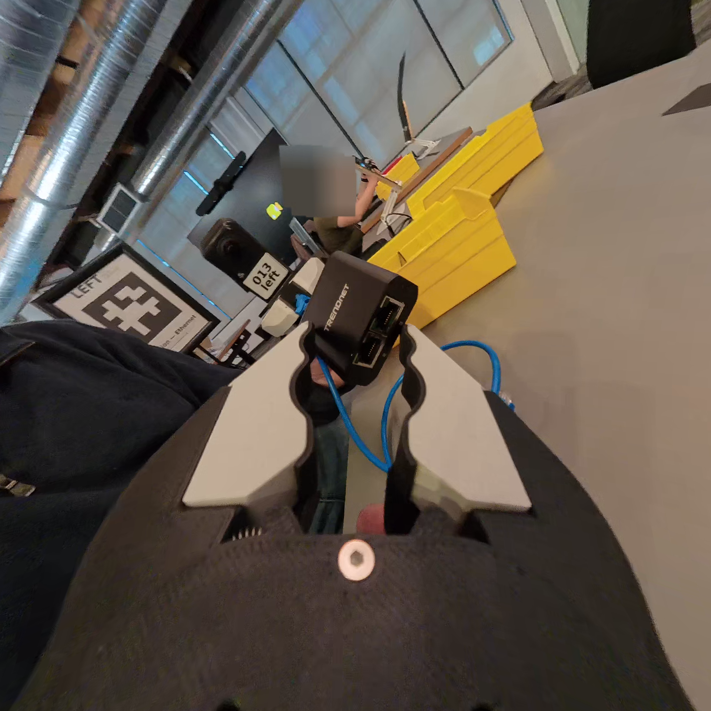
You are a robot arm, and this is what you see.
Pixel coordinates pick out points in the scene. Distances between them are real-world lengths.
Q1. how far the spot at (526, 0) from the spot at (633, 180)
Reply in plain English.
A1. Close to 537cm.

Q2. Which has more distance from the camera: the spot at (526, 0) or the spot at (633, 180)? Reply in plain English.
A2. The spot at (526, 0) lies farther out.

Q3. closer to camera: the spot at (266, 278) or the spot at (35, 246)? Reply in plain English.
A3. the spot at (266, 278)

Q4. dist the spot at (102, 403) to the spot at (158, 170)? Reply in plain English.
A4. Roughly 490cm.

Q5. Need depth of the spot at (158, 170) from the camera. Reply in plain English.
A5. Roughly 389cm from the viewpoint.

